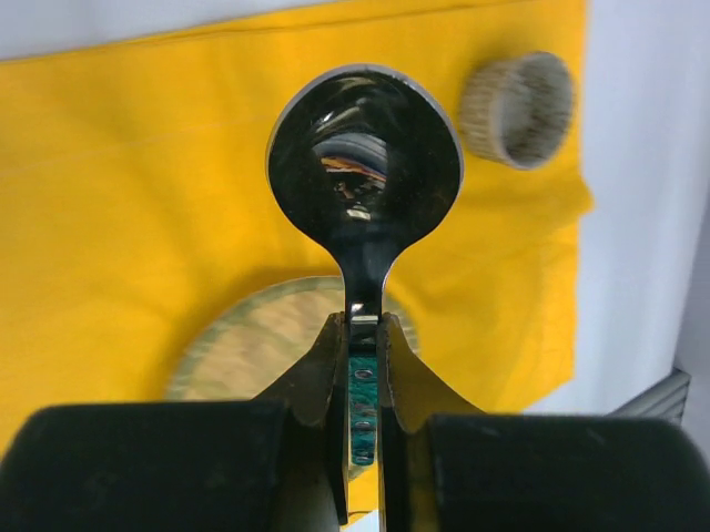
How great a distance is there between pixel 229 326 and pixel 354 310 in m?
0.14

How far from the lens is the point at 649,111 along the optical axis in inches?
15.06

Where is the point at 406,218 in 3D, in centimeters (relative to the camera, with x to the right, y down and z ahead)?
(1.3, -1.4, 12.4)

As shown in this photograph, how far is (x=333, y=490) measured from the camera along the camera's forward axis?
0.210ft

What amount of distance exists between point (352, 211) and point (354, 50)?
6.12 inches

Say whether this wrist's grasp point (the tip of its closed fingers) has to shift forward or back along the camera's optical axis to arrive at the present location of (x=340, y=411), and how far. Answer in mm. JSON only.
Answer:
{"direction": "back", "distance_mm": 81}

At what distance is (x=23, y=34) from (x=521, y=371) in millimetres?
432

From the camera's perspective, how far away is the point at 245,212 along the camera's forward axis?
240mm

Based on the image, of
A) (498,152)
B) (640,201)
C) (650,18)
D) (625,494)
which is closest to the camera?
(625,494)

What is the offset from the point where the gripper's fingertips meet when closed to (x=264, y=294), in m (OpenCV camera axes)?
(-0.056, -0.003, 0.099)

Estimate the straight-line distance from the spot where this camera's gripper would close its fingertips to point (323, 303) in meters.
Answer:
0.12

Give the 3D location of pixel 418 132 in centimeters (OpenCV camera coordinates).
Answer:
(1.6, -3.6, 11.6)

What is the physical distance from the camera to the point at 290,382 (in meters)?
0.09

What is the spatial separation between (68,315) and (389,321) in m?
0.18

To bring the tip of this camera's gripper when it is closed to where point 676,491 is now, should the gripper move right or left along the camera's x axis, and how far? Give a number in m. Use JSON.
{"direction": "right", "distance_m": 0.021}

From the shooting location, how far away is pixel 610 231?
1.365 feet

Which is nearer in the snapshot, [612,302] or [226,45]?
[226,45]

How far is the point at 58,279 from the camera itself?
0.682ft

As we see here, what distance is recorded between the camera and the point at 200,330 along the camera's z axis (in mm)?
251

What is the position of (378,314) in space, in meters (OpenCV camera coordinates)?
(0.005, 0.014, 0.131)

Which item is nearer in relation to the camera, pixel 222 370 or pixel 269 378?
pixel 222 370

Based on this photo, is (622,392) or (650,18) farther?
(622,392)

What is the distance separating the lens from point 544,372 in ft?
1.45

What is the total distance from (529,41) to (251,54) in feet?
0.64

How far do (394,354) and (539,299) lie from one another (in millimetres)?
331

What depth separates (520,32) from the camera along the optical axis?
11.32 inches

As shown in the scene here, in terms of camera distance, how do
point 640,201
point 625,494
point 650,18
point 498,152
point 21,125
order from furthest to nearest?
point 640,201, point 650,18, point 498,152, point 21,125, point 625,494
